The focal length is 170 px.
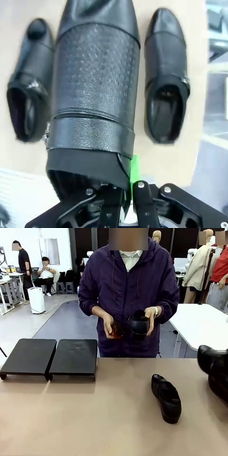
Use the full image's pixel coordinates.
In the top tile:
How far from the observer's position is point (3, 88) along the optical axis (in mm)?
385

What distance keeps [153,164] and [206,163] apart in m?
1.150

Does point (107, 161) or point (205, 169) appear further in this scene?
point (205, 169)

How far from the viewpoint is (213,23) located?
66.3 centimetres

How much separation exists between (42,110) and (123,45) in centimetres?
25.2

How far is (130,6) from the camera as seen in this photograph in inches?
5.08

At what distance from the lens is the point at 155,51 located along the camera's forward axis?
11.33 inches

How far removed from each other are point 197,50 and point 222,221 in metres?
0.347

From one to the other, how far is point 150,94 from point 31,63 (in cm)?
23.6

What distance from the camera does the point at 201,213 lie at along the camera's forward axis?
0.235ft

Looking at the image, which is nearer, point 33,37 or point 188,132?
point 33,37

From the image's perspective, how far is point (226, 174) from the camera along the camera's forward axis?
49.88 inches

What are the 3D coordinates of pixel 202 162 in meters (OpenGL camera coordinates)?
(0.728, -0.405, -1.269)

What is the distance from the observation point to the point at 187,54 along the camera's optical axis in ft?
1.079

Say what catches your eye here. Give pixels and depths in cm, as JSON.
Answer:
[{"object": "held shoe", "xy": [95, 85], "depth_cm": 11.0}]

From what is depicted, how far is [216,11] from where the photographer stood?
2.149ft

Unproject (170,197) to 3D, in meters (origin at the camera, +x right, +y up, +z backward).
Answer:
(0.032, -0.049, -0.089)

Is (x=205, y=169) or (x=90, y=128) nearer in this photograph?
(x=90, y=128)
